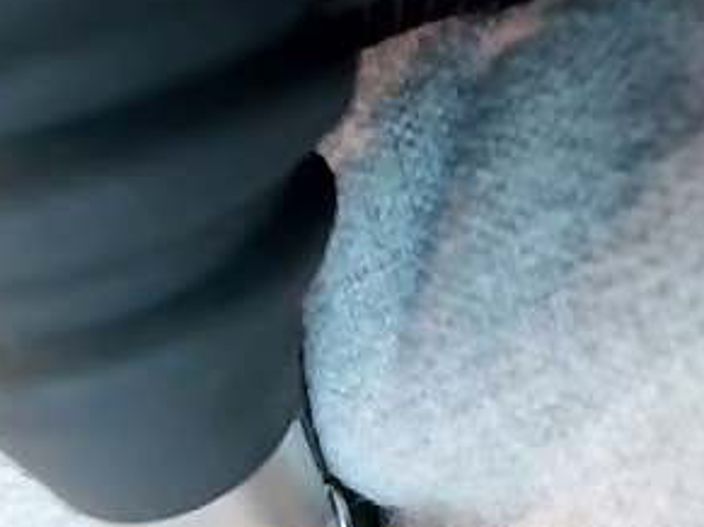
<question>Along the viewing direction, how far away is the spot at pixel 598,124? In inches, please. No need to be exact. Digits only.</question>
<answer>3</answer>
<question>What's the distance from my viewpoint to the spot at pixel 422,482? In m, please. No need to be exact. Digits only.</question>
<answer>0.08</answer>
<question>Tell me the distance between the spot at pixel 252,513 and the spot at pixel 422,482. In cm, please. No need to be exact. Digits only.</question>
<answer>2</answer>
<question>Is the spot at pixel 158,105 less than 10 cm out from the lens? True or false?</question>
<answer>true</answer>
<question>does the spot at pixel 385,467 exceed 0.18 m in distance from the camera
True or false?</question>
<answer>false</answer>
